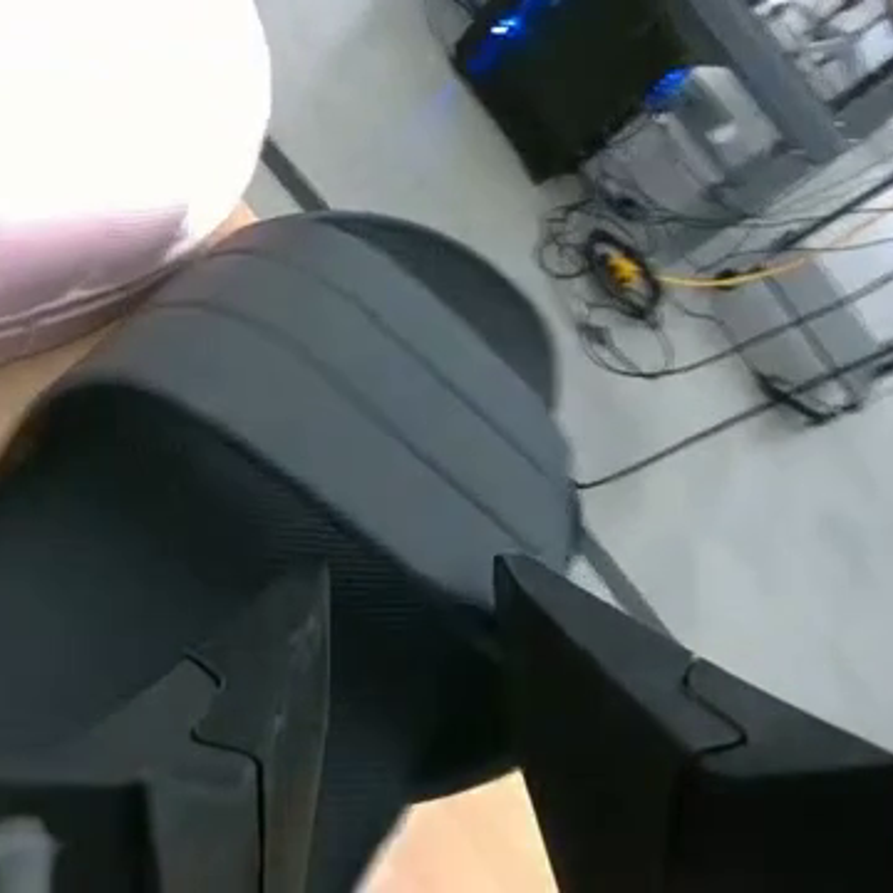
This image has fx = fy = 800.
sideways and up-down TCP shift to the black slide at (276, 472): 18 mm to the left, 13 mm up
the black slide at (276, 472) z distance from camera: 113 mm
